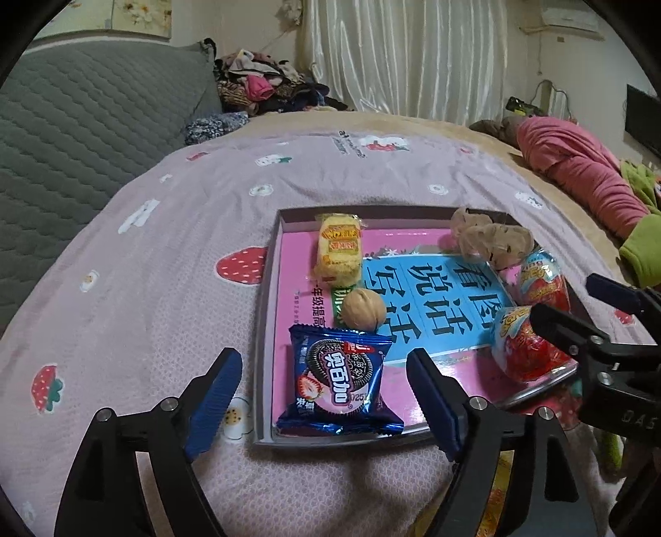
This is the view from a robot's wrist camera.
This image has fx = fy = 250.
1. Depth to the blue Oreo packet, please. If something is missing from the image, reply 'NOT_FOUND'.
About 0.136 m
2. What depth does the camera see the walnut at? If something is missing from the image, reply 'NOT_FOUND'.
About 0.174 m
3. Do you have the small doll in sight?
No
